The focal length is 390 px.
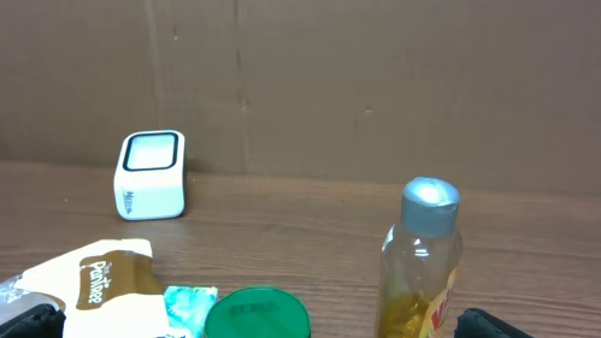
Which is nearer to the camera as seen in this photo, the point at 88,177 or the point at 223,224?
the point at 223,224

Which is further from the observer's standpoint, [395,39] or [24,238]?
[395,39]

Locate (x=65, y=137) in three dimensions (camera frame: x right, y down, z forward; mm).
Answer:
(-434, -58, 689)

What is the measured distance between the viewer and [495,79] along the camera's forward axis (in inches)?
21.53

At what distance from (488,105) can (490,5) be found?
0.128m

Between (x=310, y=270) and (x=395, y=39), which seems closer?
(x=310, y=270)

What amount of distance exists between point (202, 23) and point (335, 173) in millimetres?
304

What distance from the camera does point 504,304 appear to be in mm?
374

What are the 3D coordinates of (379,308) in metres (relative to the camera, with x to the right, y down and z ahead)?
(0.051, 0.091, 0.256)

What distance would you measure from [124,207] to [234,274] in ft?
0.638

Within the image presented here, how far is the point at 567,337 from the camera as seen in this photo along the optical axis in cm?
33.9

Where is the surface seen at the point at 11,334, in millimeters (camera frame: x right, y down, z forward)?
(-57, 33, 71)

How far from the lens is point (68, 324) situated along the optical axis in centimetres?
26.4

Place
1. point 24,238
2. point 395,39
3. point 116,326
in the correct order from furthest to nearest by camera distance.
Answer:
point 395,39, point 24,238, point 116,326

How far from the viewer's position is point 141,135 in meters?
0.555

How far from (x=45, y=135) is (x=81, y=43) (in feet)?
0.671

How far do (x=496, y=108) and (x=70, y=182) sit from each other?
0.664 m

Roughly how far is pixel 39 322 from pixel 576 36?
2.036ft

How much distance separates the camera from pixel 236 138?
634mm

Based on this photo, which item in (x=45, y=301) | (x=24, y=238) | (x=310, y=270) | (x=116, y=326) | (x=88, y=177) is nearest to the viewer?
(x=116, y=326)

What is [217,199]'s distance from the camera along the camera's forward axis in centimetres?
57.2

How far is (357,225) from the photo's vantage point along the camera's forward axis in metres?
0.507

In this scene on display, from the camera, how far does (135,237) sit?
46.9 centimetres
